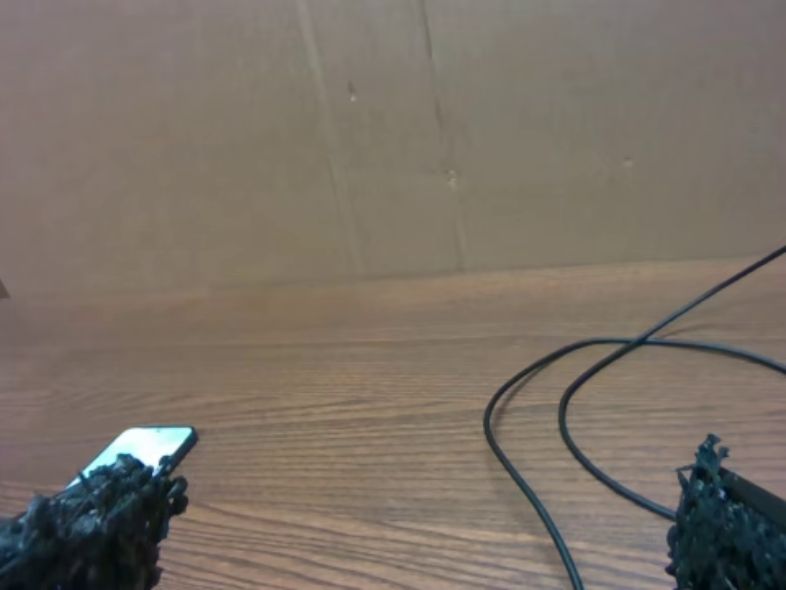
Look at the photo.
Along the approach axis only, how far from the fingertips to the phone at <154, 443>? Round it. Roughly 27 centimeters ahead of the tips.
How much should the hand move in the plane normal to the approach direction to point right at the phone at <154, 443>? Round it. The gripper should go 23 centimeters to the left and 22 centimeters down.
